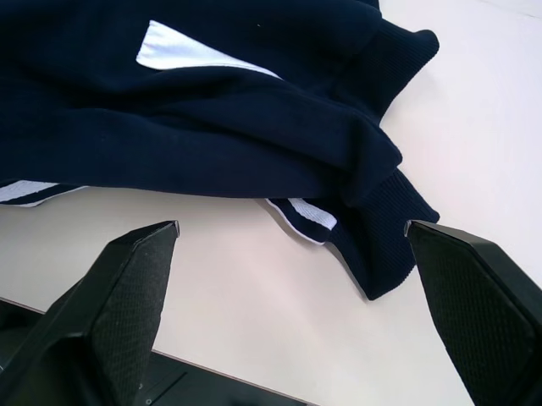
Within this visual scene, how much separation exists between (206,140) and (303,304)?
104 mm

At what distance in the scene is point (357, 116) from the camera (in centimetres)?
16.3

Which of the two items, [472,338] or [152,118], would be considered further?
[152,118]

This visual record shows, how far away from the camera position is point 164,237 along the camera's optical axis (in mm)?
93

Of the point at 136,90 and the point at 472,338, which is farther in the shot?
the point at 136,90

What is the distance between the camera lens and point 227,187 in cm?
16.2

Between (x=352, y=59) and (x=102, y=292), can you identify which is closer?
(x=102, y=292)

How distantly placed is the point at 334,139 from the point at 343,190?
0.108 ft

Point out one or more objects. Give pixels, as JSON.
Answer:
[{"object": "ribbed cuff", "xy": [384, 245]}]

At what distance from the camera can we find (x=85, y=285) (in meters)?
0.062

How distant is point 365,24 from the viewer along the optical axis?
0.187 m

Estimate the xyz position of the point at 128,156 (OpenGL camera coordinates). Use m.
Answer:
(-0.061, 0.020, -0.147)

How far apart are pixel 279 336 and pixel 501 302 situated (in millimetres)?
137

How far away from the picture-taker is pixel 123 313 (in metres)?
0.065

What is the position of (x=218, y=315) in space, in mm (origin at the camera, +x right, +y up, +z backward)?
(-26, -61, -181)

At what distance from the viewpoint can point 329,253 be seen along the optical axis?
20.3 cm

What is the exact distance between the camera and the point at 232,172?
6.35 inches

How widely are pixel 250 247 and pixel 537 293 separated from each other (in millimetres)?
148
